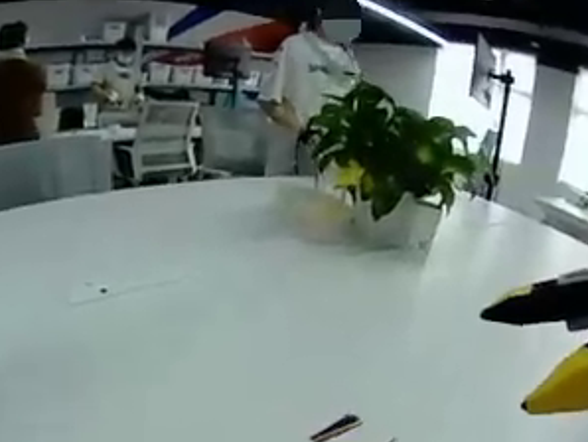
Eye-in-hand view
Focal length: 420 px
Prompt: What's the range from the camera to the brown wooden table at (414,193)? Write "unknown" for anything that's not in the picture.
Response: unknown

